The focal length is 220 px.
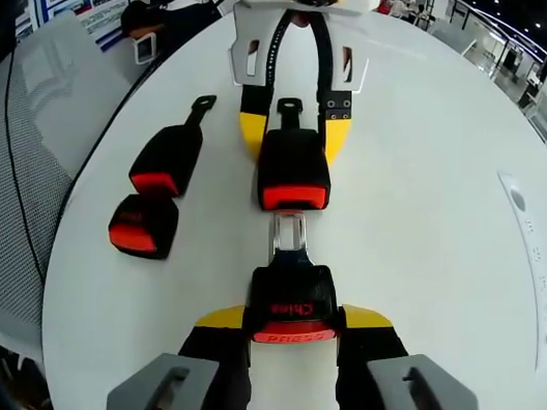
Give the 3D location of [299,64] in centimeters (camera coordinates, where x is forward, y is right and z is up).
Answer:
(31.8, 4.1, 24.0)

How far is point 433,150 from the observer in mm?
209

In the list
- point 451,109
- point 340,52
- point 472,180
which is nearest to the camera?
point 340,52

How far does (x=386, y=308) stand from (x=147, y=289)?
6.81 inches

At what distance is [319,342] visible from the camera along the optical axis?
11.6cm

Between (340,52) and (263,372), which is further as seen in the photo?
(340,52)

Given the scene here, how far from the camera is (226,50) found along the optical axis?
0.381 m

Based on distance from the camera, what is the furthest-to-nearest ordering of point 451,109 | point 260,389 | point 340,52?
point 451,109 > point 340,52 > point 260,389

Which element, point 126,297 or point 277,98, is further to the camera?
point 277,98

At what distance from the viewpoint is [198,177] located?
189 millimetres

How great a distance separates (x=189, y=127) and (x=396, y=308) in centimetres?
23.2

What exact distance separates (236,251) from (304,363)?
0.294ft

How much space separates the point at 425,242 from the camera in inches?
5.85

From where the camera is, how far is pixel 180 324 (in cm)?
12.3

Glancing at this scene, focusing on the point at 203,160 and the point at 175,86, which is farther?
the point at 175,86

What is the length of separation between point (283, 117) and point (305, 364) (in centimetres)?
21.9

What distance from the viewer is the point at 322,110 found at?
0.519 ft

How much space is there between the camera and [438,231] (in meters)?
0.154

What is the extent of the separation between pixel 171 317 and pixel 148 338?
0.026m

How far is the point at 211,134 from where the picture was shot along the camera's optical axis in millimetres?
220

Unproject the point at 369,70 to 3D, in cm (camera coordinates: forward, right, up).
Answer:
(31.5, 16.7, 24.5)

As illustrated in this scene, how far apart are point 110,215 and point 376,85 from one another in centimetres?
39.4

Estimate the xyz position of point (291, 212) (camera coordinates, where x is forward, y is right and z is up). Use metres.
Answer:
(0.157, 0.013, -0.005)
